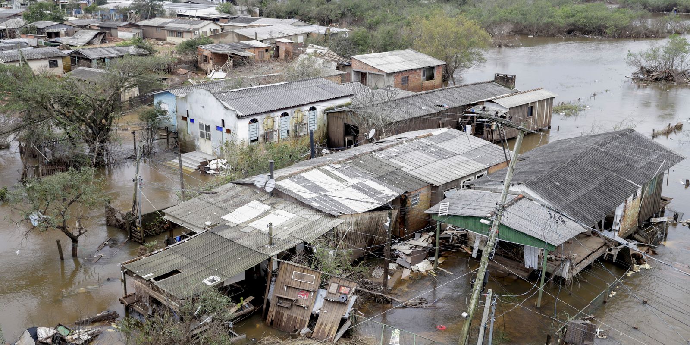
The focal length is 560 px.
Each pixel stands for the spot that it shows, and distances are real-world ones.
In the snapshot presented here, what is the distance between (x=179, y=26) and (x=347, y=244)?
4736cm

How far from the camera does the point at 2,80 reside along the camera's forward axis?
24.8 metres

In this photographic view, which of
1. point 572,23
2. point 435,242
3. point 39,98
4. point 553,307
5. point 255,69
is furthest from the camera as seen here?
point 572,23

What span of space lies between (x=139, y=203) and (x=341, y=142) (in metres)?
11.7

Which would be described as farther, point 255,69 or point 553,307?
point 255,69

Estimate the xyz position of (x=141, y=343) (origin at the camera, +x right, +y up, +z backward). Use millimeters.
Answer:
(-4607, -3864, -12727)

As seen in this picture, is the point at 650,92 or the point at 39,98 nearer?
the point at 39,98

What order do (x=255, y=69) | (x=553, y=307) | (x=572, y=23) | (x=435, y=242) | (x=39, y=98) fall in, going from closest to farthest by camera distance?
1. (x=553, y=307)
2. (x=435, y=242)
3. (x=39, y=98)
4. (x=255, y=69)
5. (x=572, y=23)

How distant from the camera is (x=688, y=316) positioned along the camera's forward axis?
51.4 feet

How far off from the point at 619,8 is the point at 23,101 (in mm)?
71539

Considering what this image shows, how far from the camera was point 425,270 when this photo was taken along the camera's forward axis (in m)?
17.9

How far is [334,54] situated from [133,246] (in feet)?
88.2

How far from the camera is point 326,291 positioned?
14.5 metres

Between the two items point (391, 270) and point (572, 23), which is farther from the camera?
point (572, 23)

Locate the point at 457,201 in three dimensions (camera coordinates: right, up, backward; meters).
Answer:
(3.54, -0.90, -17.70)

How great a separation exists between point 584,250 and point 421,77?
2267 centimetres

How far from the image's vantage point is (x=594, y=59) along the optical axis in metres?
55.2

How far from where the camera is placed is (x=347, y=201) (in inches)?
698

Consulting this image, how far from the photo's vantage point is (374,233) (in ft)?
58.9

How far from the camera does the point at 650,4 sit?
252ft

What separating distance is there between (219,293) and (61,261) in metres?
7.69

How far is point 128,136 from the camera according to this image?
31.6 metres

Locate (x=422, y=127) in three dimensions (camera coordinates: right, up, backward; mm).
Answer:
(4007, 2310, -29078)
